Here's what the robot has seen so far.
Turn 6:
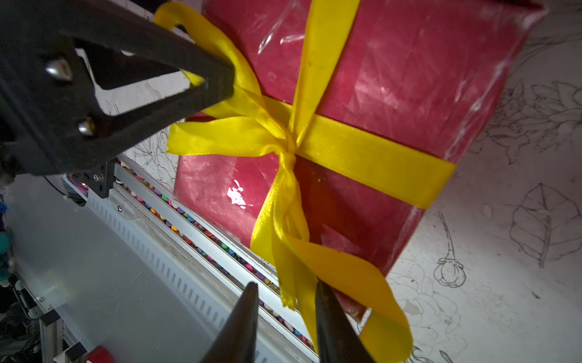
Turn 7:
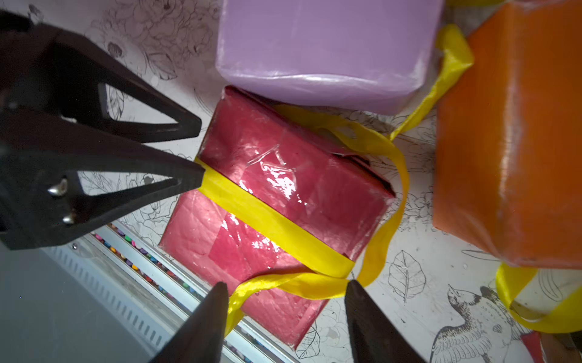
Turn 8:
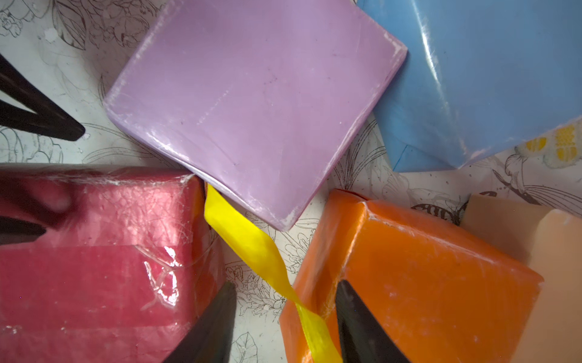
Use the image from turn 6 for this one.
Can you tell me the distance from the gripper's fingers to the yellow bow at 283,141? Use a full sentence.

Measured from the fingertips, the yellow bow at 283,141 is 0.066 meters away.

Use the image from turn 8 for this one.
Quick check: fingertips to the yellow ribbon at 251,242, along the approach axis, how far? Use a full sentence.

The approach depth from the fingertips to the yellow ribbon at 251,242 is about 0.027 meters.

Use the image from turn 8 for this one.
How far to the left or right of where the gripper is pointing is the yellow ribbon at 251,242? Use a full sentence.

In the left-right direction, the yellow ribbon at 251,242 is displaced from the claw by 0.021 meters to the left.

